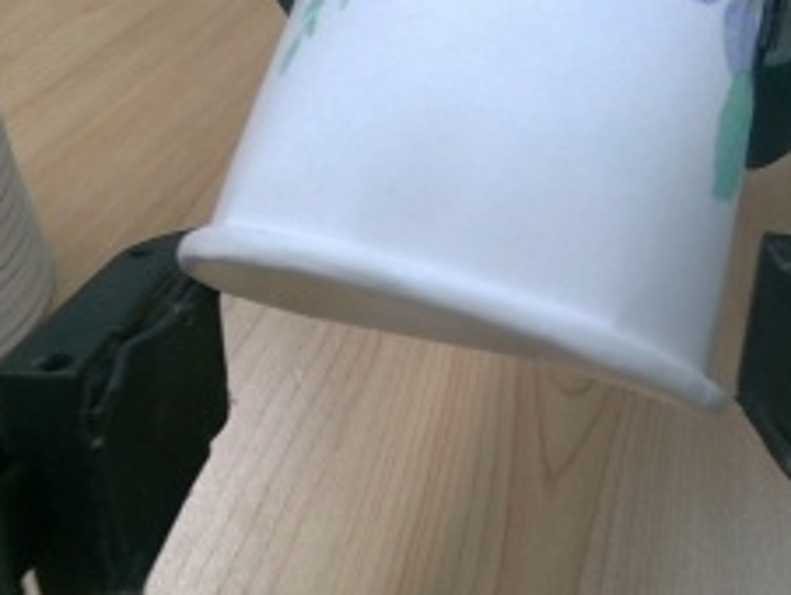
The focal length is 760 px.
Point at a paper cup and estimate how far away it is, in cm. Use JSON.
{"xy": [484, 176], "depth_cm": 8.0}
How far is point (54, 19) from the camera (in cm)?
32.0
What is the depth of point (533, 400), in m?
0.216
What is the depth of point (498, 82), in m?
0.081
